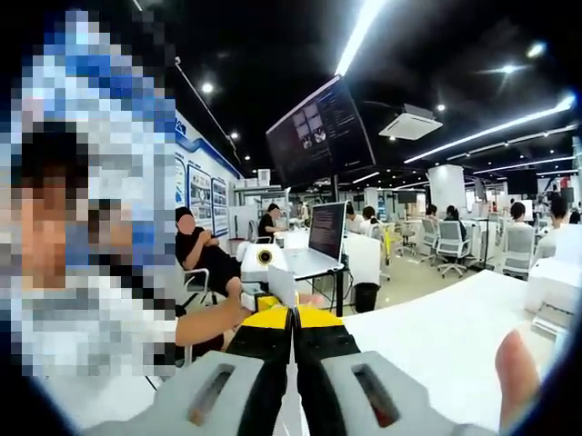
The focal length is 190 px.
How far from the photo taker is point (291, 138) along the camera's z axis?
33.85 inches

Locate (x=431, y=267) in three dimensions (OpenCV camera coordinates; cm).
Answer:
(273.5, 92.0, 293.0)

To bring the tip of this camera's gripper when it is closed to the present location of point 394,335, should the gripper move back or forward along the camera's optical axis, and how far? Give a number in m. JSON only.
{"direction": "forward", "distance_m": 0.284}

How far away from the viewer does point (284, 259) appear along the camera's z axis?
0.319 metres

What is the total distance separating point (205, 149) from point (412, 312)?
3.555 metres

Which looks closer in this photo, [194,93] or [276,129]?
[276,129]

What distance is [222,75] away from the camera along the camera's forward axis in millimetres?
1802

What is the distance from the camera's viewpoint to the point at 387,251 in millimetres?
2199

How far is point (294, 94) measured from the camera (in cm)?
234.6

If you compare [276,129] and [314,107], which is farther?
[276,129]

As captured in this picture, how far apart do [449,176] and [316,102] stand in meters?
5.840

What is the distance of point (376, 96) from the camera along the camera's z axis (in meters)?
2.241

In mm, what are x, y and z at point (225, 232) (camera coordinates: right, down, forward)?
(-1447, 276, 4053)

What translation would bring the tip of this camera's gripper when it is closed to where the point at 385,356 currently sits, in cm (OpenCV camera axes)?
(21.7, 27.8, 21.1)

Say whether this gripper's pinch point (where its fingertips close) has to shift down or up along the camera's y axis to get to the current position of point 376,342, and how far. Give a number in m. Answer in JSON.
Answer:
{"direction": "down", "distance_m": 0.275}

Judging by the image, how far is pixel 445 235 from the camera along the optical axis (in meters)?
2.276

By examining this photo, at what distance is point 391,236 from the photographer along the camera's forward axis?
2239mm

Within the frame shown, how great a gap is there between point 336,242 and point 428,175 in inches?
238.51

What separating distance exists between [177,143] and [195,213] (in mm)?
1048

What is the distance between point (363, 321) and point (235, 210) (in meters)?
4.158

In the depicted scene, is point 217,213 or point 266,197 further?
point 266,197

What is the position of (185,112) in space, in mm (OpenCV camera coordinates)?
(-1531, -1575, 2140)

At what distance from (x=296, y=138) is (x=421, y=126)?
294.8cm

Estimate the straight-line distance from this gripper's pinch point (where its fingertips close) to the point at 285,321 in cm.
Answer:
4.0

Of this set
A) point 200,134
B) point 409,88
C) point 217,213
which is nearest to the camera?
point 409,88

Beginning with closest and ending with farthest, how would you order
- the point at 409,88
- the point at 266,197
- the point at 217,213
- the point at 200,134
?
the point at 409,88, the point at 200,134, the point at 217,213, the point at 266,197

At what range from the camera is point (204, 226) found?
2.882m
